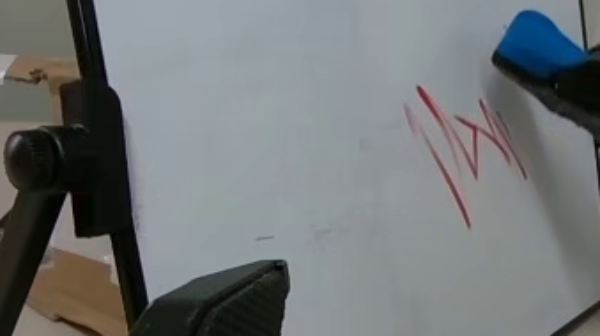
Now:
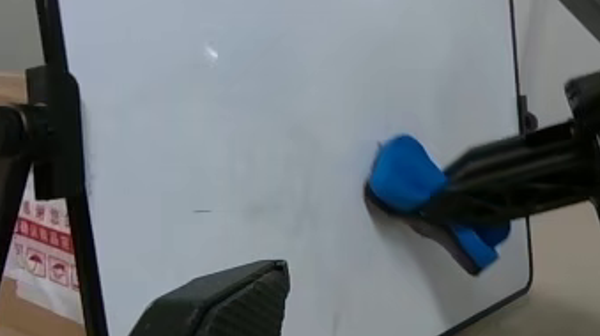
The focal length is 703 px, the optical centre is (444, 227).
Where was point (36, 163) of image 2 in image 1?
moved
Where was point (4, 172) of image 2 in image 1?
moved
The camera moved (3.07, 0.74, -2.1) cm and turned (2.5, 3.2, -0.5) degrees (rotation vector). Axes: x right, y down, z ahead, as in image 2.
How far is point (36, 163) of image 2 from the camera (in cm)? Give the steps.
In image 1: it moved, so can't triangulate
Depth ≈ 18.2 cm
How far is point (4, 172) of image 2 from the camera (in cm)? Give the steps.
In image 1: it moved, so can't triangulate
Depth ≈ 19.0 cm
